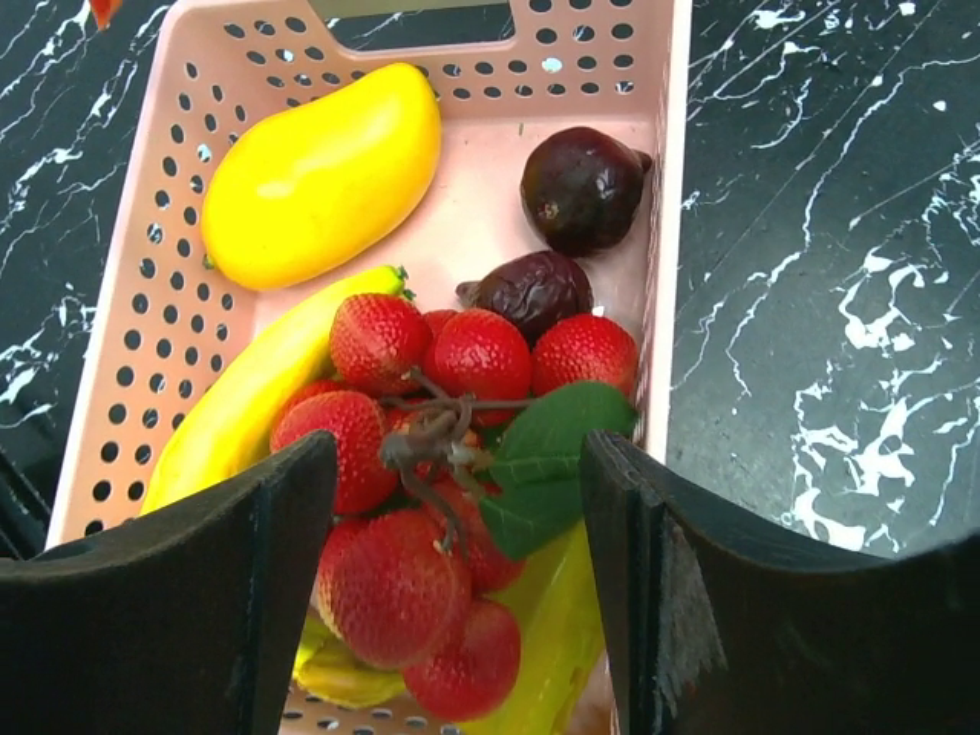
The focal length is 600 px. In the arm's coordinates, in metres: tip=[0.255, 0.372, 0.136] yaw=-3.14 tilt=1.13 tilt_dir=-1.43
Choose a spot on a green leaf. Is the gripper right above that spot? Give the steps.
Green leaf: at (536, 466)
Spot straight below the gripper: (539, 472)
Error right in the picture ≈ 0.017 m
Error up in the picture ≈ -0.006 m
Picture right, in the arm's axes = (cos(yaw), sin(yaw)) = (cos(-3.14), sin(-3.14)) = (-1.000, -0.002)
Picture up, in the arm's axes = (-sin(yaw), cos(yaw)) = (0.002, -1.000)
Move = error right * picture right + error up * picture up = 0.017 * (-1.000, -0.002) + (-0.006) * (0.002, -1.000) = (-0.017, 0.006) m
New position = tip + move = (0.255, 0.372) + (-0.017, 0.006) = (0.238, 0.378) m
Length of the move = sqrt((-0.017)^2 + 0.006^2) = 0.018 m
Lined up (within 0.02 m)? 0.018 < 0.02, so yes
